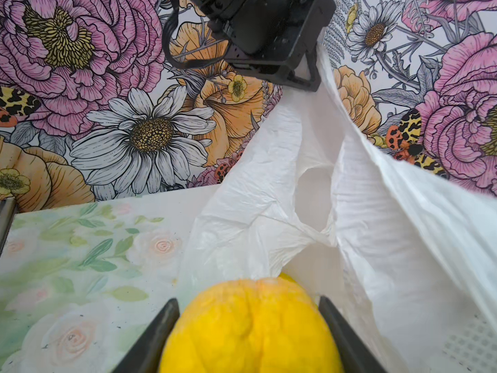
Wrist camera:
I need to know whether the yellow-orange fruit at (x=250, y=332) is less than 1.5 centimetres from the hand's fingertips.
no
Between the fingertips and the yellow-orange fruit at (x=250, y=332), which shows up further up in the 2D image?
the fingertips
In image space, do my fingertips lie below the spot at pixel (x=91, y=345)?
no
